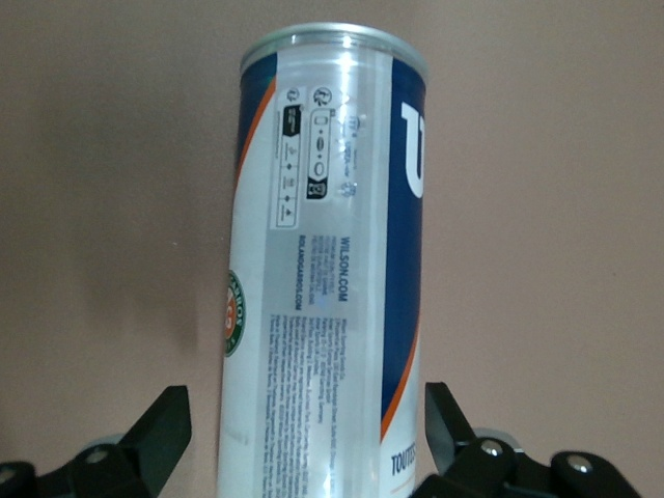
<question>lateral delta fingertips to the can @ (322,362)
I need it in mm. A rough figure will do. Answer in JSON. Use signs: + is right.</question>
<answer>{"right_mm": 6}</answer>
